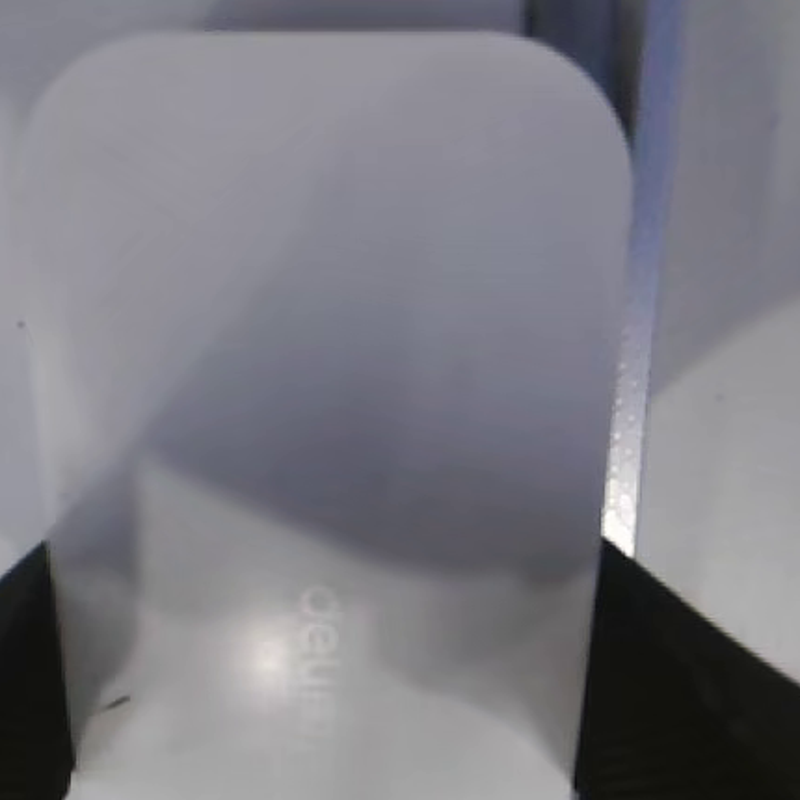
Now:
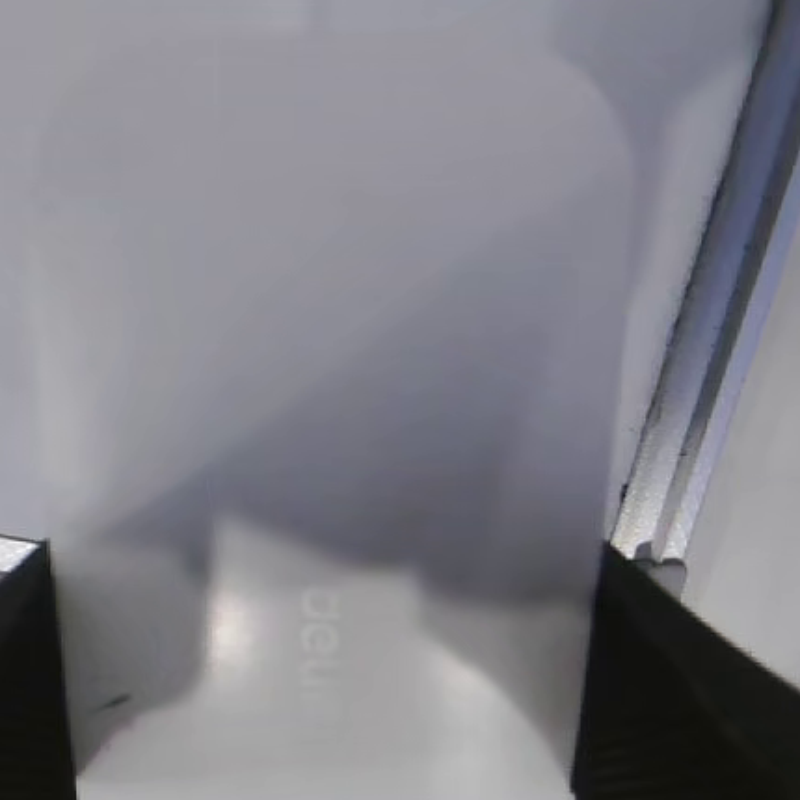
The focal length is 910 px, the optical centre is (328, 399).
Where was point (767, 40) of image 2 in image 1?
out of view
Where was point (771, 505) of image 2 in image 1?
[746, 577]
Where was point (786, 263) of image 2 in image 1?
[675, 213]
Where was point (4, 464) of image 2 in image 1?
out of view
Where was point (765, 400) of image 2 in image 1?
[698, 429]
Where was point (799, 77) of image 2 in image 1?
out of view
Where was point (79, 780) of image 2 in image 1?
moved
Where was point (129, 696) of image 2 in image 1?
moved
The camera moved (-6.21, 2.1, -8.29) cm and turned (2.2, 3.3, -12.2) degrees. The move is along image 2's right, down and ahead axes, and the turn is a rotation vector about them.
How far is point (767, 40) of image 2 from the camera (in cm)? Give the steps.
Match in image 1: out of view, so can't triangulate
Depth by eye: about 19.6 cm
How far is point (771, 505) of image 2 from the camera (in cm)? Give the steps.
Match in image 1: (746, 577)
Lens distortion: small
With the camera's turn undone = (746, 577) rotated by (-2.2, -3.3, 12.2) degrees = (639, 687)
Parallax in y = 687 - 505 = 182 px
Pixels from centre = 687 - 399 = 288 px
Depth = (focal length * move down - pixels from centre * move ahead) / parallax = (910 * 2.1 - 288 * (-8.29)) / 182 = (1911 - (-2387.52)) / 182 = 4298.52 / 182 = 23.6 cm
